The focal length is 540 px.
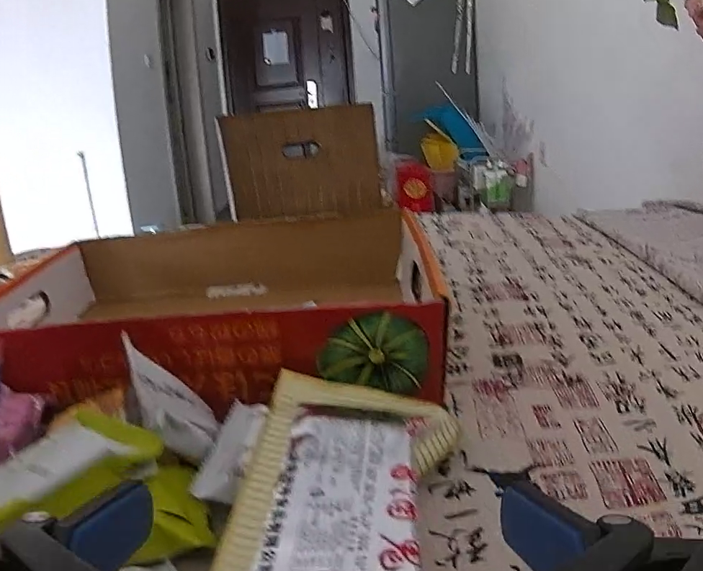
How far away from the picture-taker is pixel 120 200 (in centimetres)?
274.7

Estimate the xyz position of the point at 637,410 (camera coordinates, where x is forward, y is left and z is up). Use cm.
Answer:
(27.8, -17.0, -6.8)

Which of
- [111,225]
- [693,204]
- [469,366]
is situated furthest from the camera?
[111,225]

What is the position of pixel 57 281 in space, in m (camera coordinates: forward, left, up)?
(0.436, 0.265, 0.010)

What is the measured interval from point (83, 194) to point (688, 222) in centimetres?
288.4

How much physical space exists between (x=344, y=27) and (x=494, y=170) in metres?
3.124

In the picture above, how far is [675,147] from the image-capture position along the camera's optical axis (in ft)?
3.189

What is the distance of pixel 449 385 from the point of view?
0.321 meters

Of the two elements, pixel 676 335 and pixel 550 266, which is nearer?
pixel 676 335

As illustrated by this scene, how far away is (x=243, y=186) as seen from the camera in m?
1.261

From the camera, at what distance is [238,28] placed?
14.518ft

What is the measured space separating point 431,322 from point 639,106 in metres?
1.162

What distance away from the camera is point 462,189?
7.673 feet

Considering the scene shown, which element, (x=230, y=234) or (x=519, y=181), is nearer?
(x=230, y=234)

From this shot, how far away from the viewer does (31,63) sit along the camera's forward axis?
2.451 m

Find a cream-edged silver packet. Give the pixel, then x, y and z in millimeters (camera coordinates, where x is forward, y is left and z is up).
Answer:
(328, 531), at (176, 8, -87)

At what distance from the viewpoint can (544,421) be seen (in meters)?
0.278

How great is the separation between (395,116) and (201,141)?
1664 millimetres
